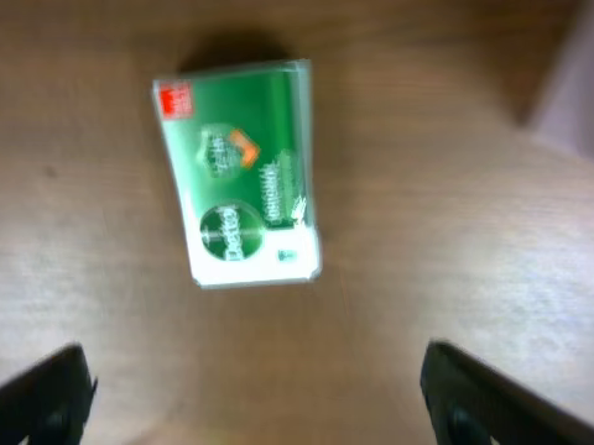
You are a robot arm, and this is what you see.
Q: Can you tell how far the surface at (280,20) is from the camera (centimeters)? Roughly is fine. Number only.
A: 16
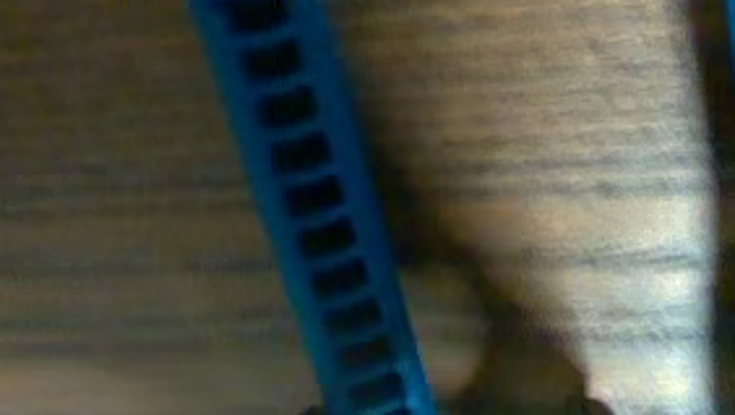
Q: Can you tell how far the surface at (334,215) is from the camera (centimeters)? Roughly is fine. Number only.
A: 9
